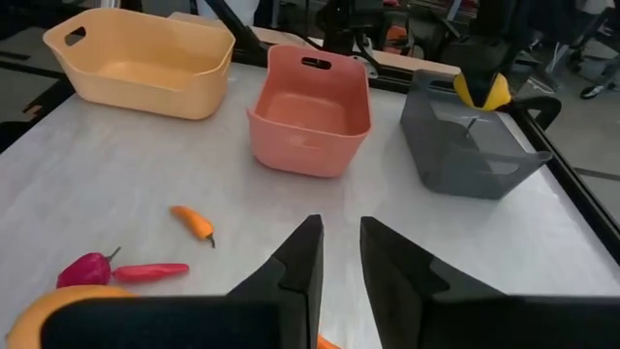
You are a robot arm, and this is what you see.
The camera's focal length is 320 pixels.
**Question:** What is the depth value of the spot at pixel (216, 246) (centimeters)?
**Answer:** ~30.2 centimeters

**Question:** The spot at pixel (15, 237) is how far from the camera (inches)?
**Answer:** ~10.7 inches

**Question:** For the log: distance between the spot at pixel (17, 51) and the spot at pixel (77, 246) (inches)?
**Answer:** ~89.7 inches

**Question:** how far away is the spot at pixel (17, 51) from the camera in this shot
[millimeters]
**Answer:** ~1809 millimeters

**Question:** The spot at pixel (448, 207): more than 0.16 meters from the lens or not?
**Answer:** yep

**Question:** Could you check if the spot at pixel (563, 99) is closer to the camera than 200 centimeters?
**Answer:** nope

